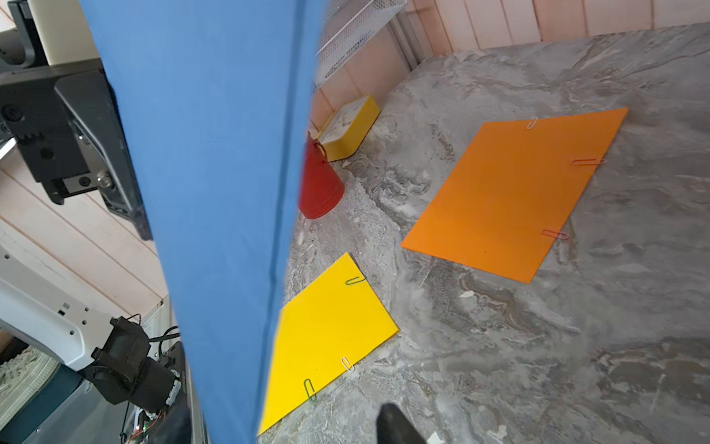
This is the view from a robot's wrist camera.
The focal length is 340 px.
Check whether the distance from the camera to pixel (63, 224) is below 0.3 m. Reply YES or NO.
NO.

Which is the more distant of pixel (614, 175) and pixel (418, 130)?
Pixel (418, 130).

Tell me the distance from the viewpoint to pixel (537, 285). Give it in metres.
0.335 m.

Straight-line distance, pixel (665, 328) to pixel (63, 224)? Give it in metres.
0.877 m.

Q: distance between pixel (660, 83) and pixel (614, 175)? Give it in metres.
0.123 m.

